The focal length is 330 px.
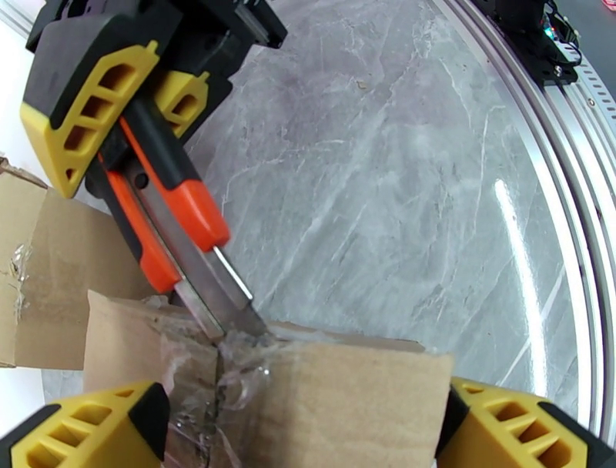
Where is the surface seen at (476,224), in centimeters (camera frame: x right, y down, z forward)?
(13.4, -1.3, 22.1)

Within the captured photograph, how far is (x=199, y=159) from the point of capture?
0.33m

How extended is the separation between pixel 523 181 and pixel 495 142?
0.138 feet

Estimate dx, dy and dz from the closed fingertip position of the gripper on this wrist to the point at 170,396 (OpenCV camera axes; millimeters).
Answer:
(-44, 2, -1)

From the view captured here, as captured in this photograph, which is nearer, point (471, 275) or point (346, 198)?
point (471, 275)

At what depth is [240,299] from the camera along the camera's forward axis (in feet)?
0.28

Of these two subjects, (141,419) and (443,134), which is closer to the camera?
(141,419)

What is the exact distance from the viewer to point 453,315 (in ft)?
0.69

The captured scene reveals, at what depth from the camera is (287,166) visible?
11.45 inches

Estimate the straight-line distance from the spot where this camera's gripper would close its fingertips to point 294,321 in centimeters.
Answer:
16.2

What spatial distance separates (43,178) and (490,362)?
70.5cm

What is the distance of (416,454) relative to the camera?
6.1 centimetres

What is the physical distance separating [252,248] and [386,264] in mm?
116

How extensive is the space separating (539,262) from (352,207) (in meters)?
0.16

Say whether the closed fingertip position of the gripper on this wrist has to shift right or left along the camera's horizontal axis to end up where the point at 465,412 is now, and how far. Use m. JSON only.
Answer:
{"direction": "right", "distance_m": 0.041}

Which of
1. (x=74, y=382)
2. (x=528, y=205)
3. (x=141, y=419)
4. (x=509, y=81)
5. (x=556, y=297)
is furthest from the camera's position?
(x=74, y=382)

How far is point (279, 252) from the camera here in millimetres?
272

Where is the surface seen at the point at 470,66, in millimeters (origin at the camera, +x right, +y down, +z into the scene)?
(172, -177, 255)

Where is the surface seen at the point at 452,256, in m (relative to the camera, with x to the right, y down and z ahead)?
(0.113, 0.011, 0.222)

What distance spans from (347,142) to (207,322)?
0.23 m

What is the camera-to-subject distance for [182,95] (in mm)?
99

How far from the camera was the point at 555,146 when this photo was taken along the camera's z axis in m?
0.21

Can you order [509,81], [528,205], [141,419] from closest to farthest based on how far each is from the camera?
1. [141,419]
2. [528,205]
3. [509,81]

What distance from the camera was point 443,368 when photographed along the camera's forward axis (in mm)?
68

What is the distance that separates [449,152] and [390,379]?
0.23 m

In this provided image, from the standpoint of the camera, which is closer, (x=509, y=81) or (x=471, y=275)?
(x=471, y=275)

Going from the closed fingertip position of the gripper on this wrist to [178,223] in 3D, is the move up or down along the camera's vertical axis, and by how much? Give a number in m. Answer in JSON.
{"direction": "up", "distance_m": 0.053}
